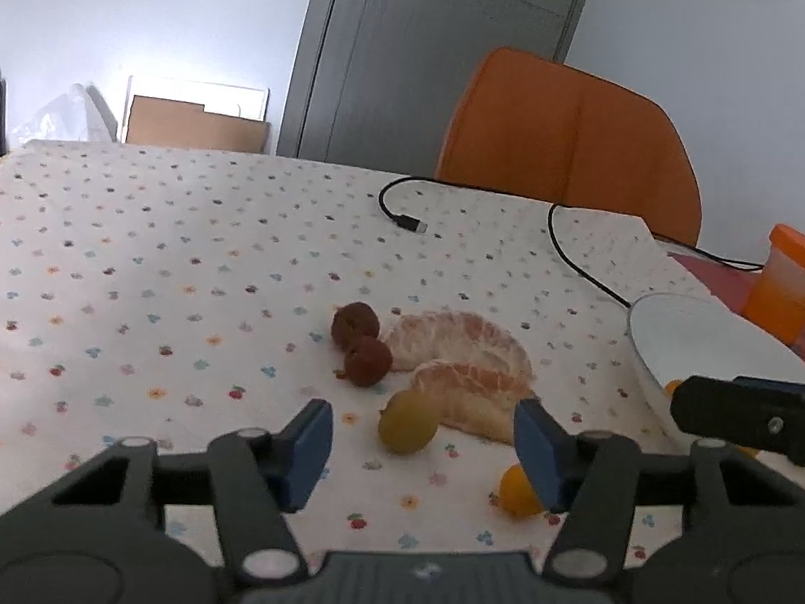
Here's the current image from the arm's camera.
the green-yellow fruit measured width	2.6 cm.
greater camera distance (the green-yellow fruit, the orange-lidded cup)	The orange-lidded cup.
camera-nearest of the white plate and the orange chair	The white plate.
